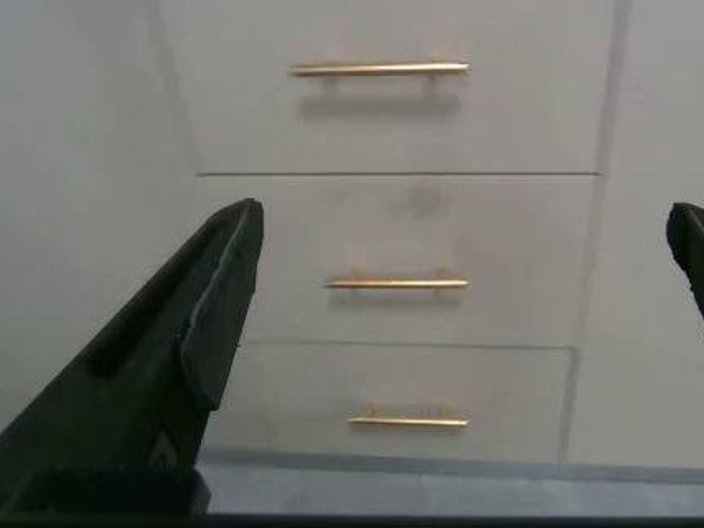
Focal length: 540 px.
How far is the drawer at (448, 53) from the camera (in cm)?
45.8
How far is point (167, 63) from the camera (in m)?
0.471
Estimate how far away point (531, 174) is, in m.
0.508
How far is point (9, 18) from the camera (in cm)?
45.8
